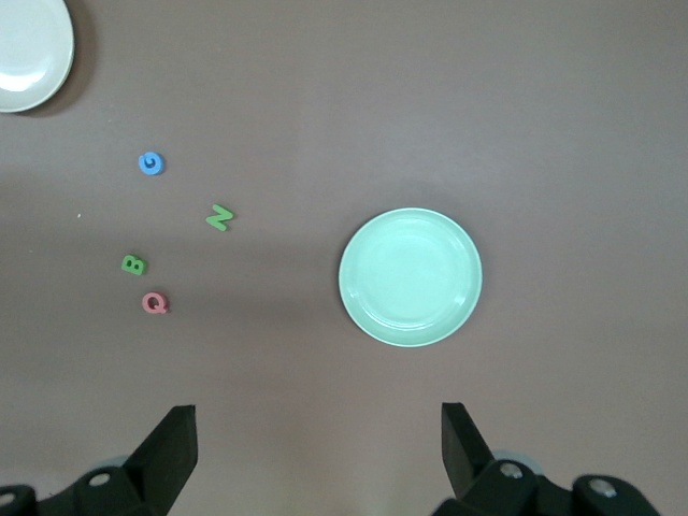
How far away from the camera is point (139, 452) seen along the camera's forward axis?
0.12 metres

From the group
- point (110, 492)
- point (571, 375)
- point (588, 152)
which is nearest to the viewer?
point (110, 492)

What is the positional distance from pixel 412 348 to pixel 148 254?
1.357 feet

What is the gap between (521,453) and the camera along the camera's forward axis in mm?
641

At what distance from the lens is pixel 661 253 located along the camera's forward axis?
0.59 meters

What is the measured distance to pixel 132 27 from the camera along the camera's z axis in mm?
561

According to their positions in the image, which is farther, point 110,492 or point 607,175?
point 607,175

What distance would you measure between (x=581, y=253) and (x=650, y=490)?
0.40 m

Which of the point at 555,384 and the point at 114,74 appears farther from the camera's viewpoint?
the point at 555,384

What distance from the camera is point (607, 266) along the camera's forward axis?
593 millimetres

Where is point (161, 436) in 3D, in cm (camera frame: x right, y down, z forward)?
(-5.5, 5.3, 12.3)

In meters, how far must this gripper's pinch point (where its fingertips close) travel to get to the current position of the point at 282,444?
0.55

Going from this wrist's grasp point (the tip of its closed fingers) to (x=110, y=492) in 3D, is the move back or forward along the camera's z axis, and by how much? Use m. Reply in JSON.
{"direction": "back", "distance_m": 0.066}

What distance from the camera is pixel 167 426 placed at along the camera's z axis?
5.08 inches

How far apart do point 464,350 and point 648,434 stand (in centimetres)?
31.6

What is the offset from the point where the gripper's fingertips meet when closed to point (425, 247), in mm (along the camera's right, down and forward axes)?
(123, -77, 430)

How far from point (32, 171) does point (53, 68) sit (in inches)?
5.82

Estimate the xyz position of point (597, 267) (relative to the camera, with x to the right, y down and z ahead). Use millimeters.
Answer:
(361, 11, 594)

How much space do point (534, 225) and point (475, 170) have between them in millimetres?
116

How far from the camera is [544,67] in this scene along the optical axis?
1.820ft

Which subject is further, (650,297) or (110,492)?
(650,297)

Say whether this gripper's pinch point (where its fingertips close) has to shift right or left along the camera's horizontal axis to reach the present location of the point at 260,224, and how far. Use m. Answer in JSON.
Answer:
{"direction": "left", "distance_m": 0.112}

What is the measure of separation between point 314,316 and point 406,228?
187 millimetres

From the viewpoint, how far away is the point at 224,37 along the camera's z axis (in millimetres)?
560

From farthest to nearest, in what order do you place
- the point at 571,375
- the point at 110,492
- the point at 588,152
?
1. the point at 571,375
2. the point at 588,152
3. the point at 110,492

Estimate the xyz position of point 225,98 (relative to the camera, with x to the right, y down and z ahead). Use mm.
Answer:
(-168, -223, 573)

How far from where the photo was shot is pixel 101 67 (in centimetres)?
57.1
